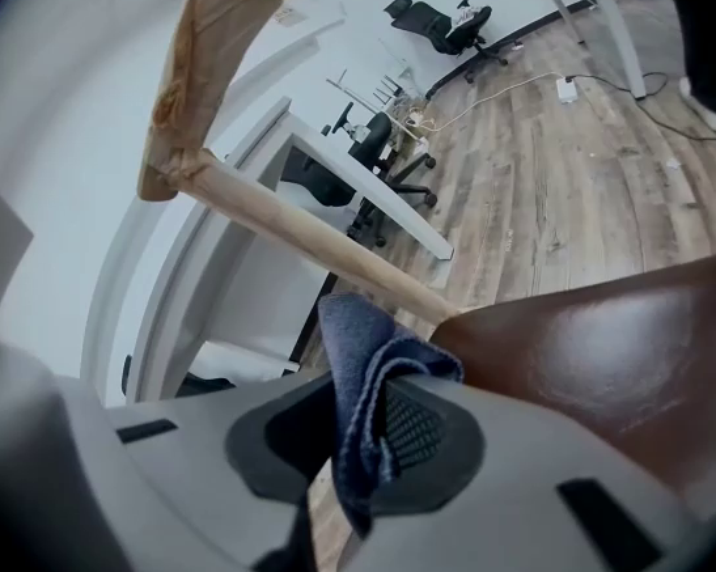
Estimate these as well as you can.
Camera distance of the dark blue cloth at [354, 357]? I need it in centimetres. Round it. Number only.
9
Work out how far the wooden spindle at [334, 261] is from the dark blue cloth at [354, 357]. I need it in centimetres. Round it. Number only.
6
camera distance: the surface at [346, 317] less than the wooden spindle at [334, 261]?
Yes
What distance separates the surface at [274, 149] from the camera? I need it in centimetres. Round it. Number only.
39
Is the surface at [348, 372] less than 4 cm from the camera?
No
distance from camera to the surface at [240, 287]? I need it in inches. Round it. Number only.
48
